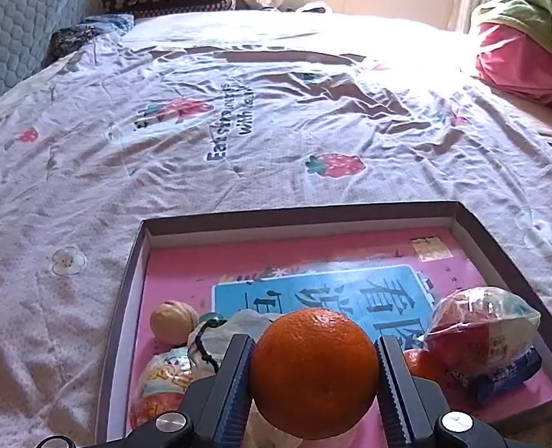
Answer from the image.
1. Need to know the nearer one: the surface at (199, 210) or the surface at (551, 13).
the surface at (199, 210)
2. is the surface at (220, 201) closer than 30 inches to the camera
yes
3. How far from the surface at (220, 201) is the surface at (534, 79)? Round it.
32 inches
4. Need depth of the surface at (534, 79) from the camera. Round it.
30 inches
